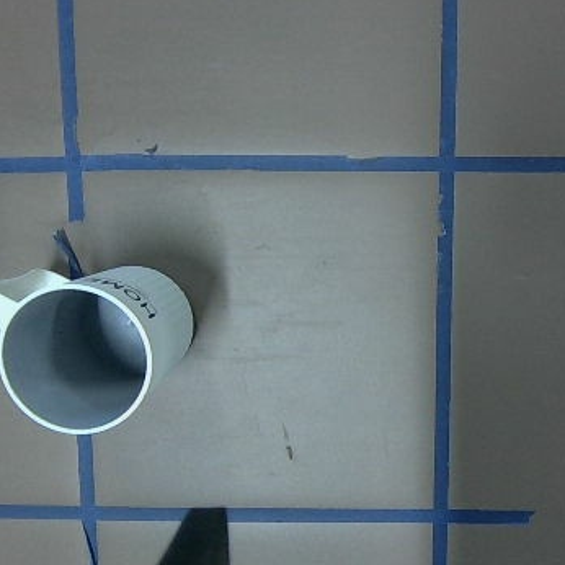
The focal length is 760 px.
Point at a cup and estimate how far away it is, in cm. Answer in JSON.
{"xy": [80, 353], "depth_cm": 48.3}
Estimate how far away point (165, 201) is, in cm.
49.1
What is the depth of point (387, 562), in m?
0.521
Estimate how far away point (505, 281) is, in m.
0.495
